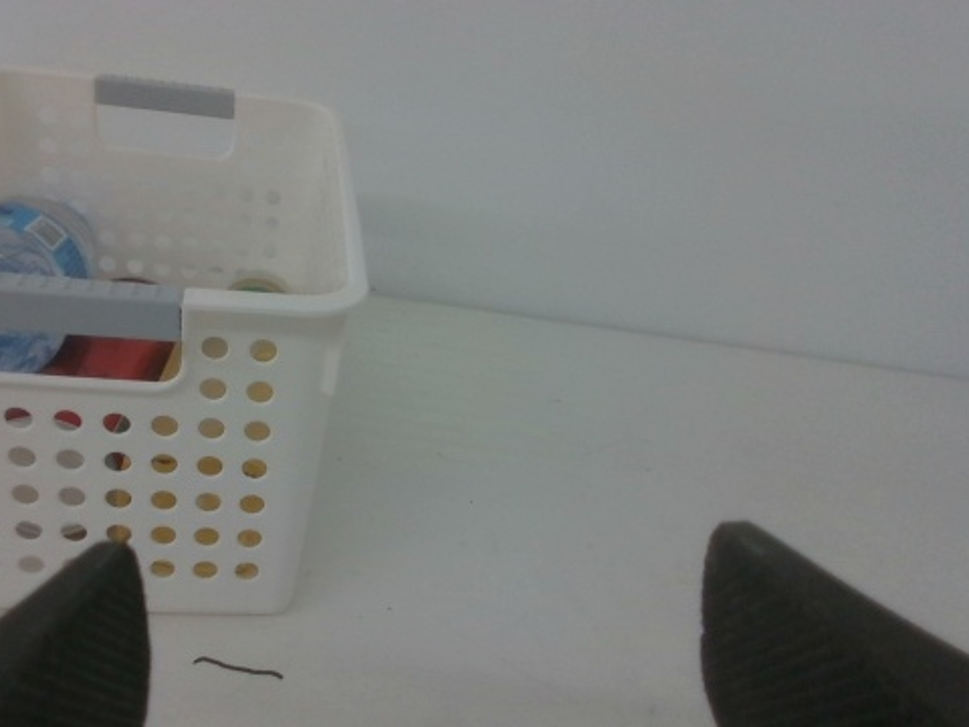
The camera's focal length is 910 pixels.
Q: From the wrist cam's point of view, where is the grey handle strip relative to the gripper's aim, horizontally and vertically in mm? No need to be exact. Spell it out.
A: Left by one hundred twenty-six millimetres, up by twenty-three millimetres.
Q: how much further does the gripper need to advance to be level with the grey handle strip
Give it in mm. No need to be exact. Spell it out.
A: Four hundred ten millimetres.
